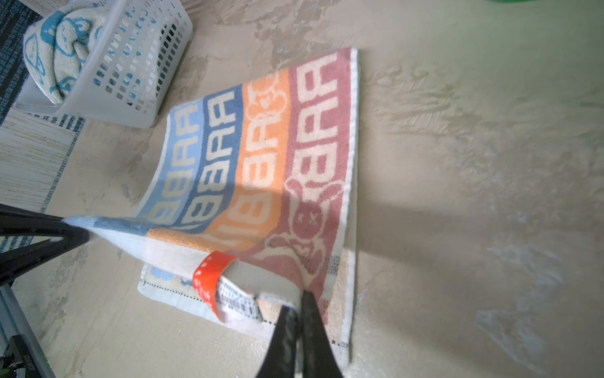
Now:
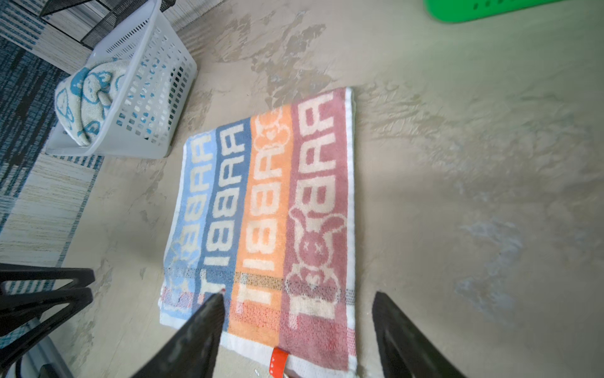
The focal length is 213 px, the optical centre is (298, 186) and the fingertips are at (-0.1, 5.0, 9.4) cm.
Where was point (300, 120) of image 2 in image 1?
[298, 85]
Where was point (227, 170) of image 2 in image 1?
[216, 142]
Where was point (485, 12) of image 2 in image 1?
out of view
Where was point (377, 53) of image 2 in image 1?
[404, 29]
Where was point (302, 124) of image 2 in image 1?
[301, 89]
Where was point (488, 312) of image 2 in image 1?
[512, 352]
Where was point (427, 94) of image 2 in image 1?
[462, 86]
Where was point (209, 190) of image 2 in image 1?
[195, 165]
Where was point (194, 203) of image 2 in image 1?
[177, 179]
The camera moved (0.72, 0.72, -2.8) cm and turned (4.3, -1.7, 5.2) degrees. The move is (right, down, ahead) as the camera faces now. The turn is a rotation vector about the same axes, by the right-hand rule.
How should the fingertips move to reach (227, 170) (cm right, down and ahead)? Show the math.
In image 1: (216, 142)
Lens distortion: small
Corrected for the turn = (216, 142) rotated by (-4.3, 1.7, -5.2) degrees = (221, 166)
Disparity in x = 221 - 227 = -6 px, too small to triangulate
Depth ≈ 28.8 cm
Right of the camera ≈ -9.6 cm
Down from the camera ≈ -2.0 cm
Offset = (right, down, depth) - fingertips = (-9.6, -2.0, 28.8) - (-0.1, 5.0, 9.4) = (-9.5, -7.0, 19.4) cm
Is that point where the fingertips would close? no
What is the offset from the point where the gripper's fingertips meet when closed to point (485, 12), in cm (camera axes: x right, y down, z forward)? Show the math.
In image 1: out of view, so can't triangulate
Depth ≈ 17.3 cm
Right of the camera ≈ 15.2 cm
Down from the camera ≈ -13.2 cm
Offset = (right, down, depth) - fingertips = (15.2, -13.2, 17.3) - (-0.1, 5.0, 9.4) = (15.3, -18.2, 7.9) cm
Is that point where the fingertips would close? no
